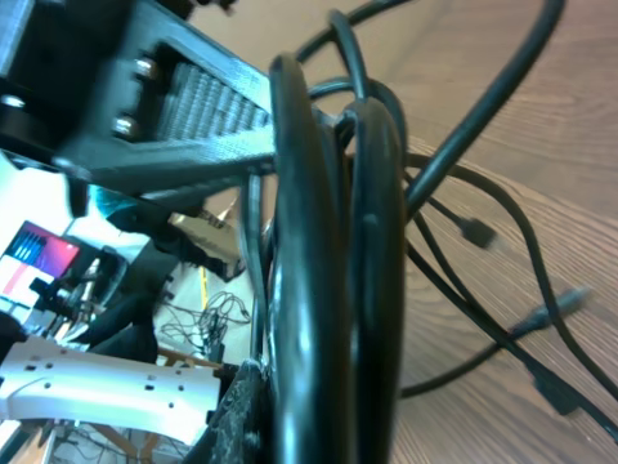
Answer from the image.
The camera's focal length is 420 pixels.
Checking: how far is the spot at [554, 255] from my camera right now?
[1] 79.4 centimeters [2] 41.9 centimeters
[2] 41.9 centimeters
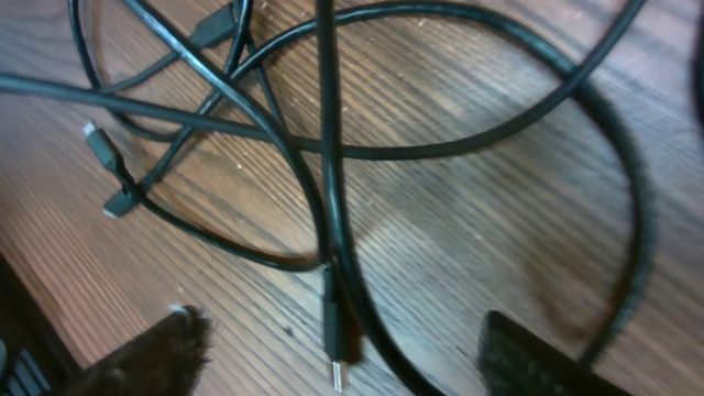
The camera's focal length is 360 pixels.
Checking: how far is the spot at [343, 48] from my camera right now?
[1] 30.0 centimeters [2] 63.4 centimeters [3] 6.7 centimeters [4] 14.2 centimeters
[4] 14.2 centimeters
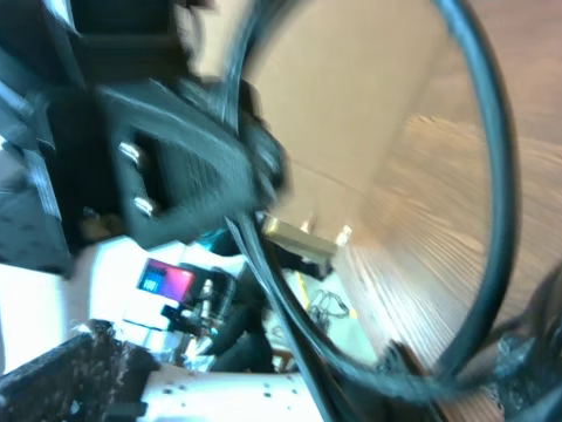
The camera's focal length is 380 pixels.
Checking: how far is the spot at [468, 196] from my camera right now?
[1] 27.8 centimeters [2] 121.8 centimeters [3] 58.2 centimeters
[3] 58.2 centimeters
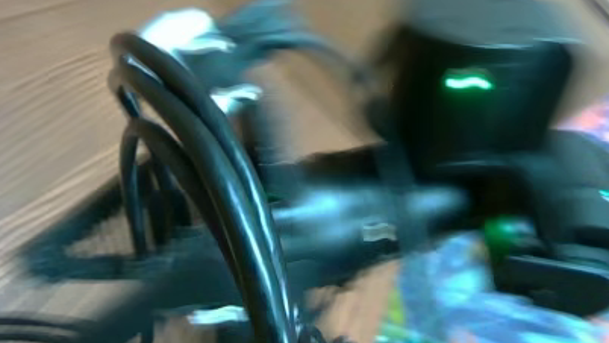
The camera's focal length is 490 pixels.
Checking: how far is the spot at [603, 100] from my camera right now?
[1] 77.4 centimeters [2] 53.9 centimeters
[1] 77.4 centimeters
